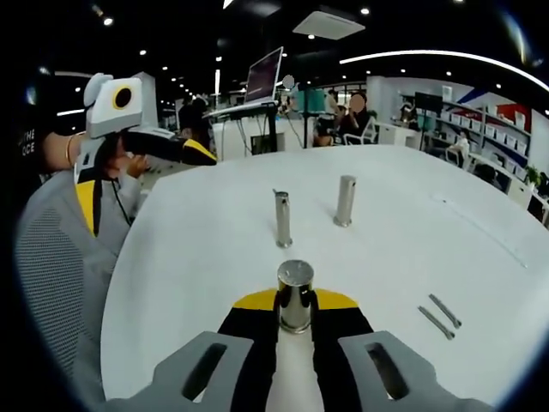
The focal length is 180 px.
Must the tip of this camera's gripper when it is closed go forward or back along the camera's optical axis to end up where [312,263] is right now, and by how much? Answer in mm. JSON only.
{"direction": "forward", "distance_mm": 52}

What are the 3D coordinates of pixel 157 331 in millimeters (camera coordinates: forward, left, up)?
(100, 111, -105)

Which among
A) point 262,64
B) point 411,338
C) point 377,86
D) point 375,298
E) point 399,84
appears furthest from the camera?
point 377,86

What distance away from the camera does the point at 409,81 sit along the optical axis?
3.342 metres

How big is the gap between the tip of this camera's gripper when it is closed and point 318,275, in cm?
4.7

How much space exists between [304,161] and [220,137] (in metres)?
1.715

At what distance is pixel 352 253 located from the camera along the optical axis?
0.186 meters

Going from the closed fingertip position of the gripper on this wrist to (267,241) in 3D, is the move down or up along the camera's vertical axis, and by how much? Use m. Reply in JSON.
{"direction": "up", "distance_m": 0.025}

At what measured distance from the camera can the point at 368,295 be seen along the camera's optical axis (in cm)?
13.8

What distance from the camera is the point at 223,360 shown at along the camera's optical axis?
0.044m

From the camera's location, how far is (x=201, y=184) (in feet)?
1.209

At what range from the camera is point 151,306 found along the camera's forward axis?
12.0 centimetres

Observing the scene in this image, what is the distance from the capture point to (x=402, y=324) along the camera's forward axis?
10.5 centimetres

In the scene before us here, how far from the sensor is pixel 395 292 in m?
0.135

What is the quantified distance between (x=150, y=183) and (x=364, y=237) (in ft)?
11.310

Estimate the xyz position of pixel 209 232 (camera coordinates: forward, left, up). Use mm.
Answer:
(225, 101, -30)

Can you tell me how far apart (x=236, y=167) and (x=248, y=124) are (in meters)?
1.634

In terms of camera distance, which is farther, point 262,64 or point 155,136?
point 262,64

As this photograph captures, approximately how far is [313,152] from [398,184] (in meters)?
0.312

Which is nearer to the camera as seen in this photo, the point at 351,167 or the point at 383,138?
the point at 351,167

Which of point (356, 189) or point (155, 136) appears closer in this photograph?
point (155, 136)

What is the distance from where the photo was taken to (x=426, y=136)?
323.6 centimetres

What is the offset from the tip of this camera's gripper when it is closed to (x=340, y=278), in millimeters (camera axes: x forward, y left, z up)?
(33, -47, -3)

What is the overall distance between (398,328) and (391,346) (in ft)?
0.311

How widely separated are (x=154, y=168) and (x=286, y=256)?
446.0cm

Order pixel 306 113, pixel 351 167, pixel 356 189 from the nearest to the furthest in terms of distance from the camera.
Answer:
pixel 356 189 < pixel 351 167 < pixel 306 113

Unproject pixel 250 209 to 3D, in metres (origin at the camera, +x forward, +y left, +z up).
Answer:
(0.271, 0.053, 0.000)
